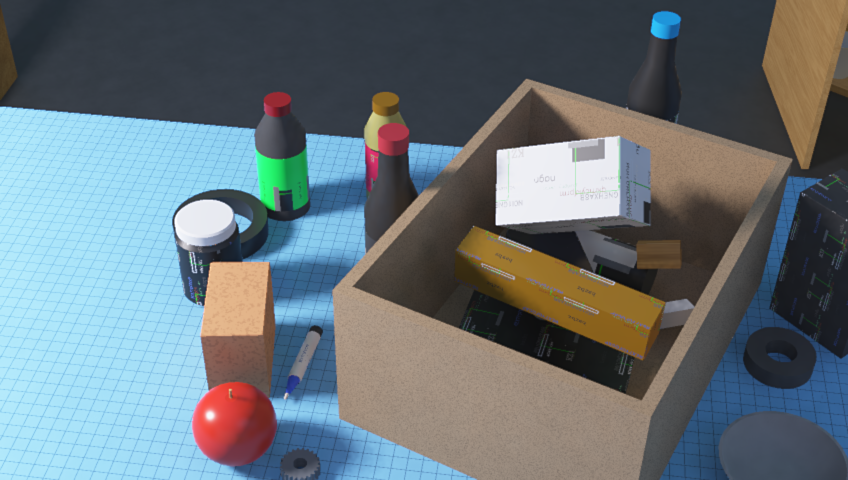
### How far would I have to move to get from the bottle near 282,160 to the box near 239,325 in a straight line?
About 0.27 metres

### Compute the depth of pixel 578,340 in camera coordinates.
About 1.25 metres

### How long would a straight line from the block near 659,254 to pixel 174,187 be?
About 0.59 metres

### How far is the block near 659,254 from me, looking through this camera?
About 1.25 metres

